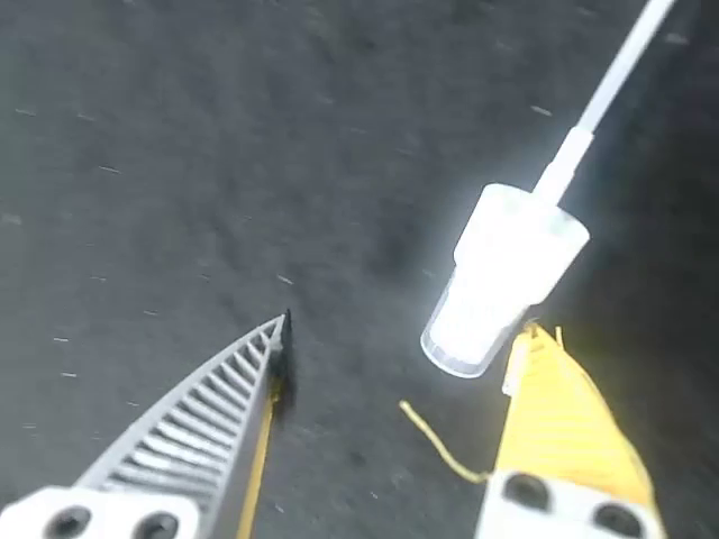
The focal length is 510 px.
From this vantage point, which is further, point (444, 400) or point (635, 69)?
point (444, 400)

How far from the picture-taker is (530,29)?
0.113 metres

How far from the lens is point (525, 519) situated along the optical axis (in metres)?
0.072

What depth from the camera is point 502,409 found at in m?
0.136

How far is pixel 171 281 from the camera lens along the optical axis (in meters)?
0.185

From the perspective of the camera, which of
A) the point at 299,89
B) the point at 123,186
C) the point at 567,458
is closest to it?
the point at 567,458

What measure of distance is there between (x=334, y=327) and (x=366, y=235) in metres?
0.032

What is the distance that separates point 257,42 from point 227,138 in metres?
0.030

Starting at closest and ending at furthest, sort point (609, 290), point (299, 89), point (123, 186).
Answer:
point (609, 290), point (299, 89), point (123, 186)

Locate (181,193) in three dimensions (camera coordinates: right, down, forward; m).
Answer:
(-0.055, -0.023, 0.172)

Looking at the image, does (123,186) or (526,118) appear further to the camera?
(123,186)

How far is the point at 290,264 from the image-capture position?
158 millimetres

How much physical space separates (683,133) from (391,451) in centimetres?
11.2

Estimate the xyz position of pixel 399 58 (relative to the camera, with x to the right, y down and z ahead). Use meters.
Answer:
(0.013, -0.051, 0.128)

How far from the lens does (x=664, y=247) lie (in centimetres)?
11.0

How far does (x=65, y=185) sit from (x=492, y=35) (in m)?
0.168

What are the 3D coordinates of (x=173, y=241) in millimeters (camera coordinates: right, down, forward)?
(-60, -8, 180)

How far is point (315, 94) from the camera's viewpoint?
141 millimetres

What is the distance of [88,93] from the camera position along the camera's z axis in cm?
18.0

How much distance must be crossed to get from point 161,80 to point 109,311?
95 millimetres

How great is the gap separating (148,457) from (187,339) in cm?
10.7

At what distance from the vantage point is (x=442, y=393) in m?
0.143

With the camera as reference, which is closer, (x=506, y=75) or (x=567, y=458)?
(x=567, y=458)
